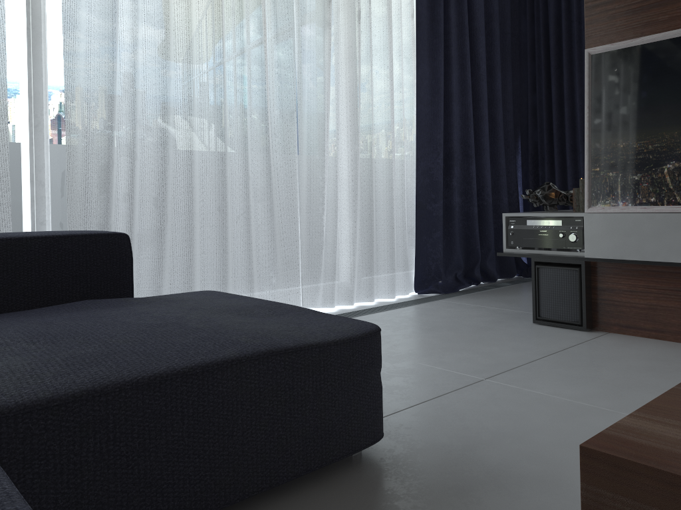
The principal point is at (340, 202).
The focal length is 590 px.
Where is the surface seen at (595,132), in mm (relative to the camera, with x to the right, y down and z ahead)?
(1075, -296, 2476)

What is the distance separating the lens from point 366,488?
1.17 m

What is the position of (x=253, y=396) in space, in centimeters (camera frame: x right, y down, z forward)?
(-16, 36, 108)

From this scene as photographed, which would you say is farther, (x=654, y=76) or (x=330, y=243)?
(x=330, y=243)

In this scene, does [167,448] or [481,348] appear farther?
[481,348]

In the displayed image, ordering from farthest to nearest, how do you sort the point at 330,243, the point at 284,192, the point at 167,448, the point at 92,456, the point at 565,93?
the point at 565,93, the point at 330,243, the point at 284,192, the point at 167,448, the point at 92,456

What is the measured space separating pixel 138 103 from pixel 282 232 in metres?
0.92

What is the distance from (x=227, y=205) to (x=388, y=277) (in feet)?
3.76

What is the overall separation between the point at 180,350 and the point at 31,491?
31 cm

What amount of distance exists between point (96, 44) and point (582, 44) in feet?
10.3

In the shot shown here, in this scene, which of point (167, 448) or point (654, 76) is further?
point (654, 76)

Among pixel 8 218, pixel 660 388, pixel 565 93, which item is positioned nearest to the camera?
pixel 660 388

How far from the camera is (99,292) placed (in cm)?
172

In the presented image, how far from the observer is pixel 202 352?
3.50 ft

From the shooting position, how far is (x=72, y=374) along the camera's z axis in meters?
0.93

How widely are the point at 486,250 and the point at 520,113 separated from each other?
109cm

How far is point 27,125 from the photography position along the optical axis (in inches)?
89.7

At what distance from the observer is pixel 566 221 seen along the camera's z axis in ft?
8.59

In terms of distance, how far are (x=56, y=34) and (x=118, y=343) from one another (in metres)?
1.81

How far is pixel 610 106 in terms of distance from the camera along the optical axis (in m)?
2.43

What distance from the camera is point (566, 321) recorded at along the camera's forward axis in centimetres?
255

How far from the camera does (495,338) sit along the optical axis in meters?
2.42

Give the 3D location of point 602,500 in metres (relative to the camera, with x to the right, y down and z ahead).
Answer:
(0.24, 0.27, 0.53)
